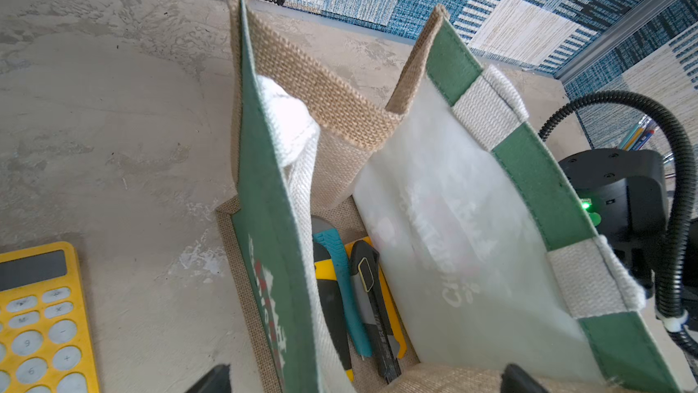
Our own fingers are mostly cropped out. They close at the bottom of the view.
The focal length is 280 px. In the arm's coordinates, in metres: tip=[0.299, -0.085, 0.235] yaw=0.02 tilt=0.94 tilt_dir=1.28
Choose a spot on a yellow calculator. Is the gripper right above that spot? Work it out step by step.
Yellow calculator: at (42, 384)
Spot straight below the gripper: (285, 356)
Gap right in the picture: about -0.175 m
Gap up in the picture: about -0.014 m
Picture right, in the arm's axes = (cos(yaw), sin(yaw)) = (cos(0.02), sin(0.02)) = (1.000, 0.020)
Picture up, in the arm's axes = (-sin(yaw), cos(yaw)) = (-0.020, 1.000)
Move = gap right * picture right + gap up * picture up = -0.175 * (1.000, 0.020) + (-0.014) * (-0.020, 1.000) = (-0.175, -0.018) m
New position = tip + move = (0.299, -0.085) + (-0.175, -0.018) = (0.124, -0.103) m
Length of the move = sqrt((-0.175)^2 + (-0.018)^2) = 0.176 m
Lined up (within 0.02 m)? 0.176 >= 0.02, so no
